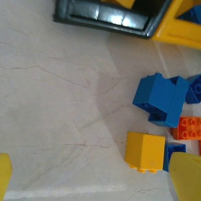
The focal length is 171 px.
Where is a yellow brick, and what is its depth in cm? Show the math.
Pixel: (144, 151)
Opposite edges: (142, 172), (146, 133)
Span in pixels = √((146 − 142)² + (172 − 133)²) = 39 px
Actual span ≈ 4.3 cm
Distance from the camera = focal length × actual span ÷ span in pixels = 171 × 4.3 ÷ 39 = 18.9 cm
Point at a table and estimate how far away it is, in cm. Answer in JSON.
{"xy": [39, 101], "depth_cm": 18.5}
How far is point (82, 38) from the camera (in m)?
0.21
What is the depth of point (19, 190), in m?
0.17
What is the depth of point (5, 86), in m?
0.17
